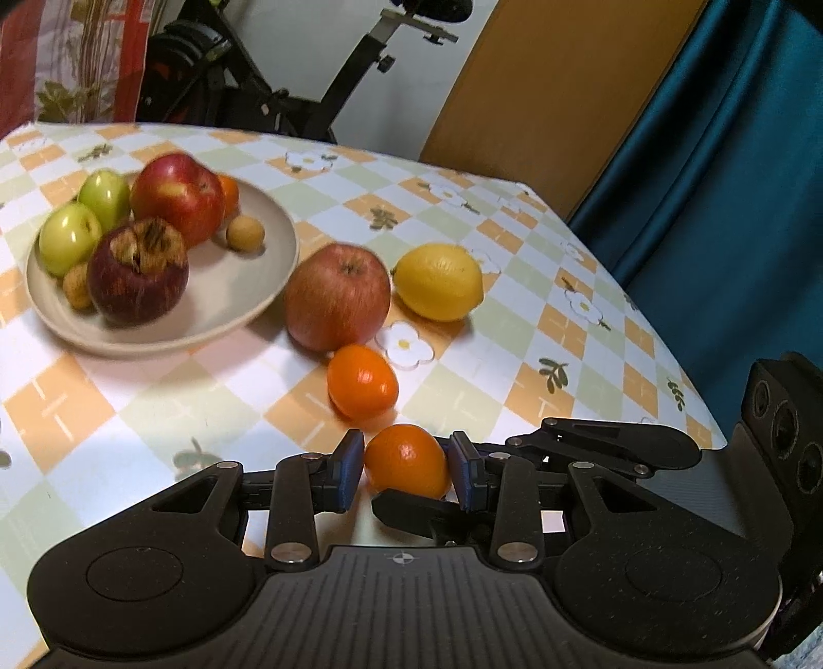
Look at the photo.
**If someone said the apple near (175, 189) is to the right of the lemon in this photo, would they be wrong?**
Yes

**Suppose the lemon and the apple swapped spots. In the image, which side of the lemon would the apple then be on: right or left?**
Right

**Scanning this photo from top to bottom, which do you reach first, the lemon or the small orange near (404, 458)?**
The lemon

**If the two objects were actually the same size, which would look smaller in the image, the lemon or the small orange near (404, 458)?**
The lemon

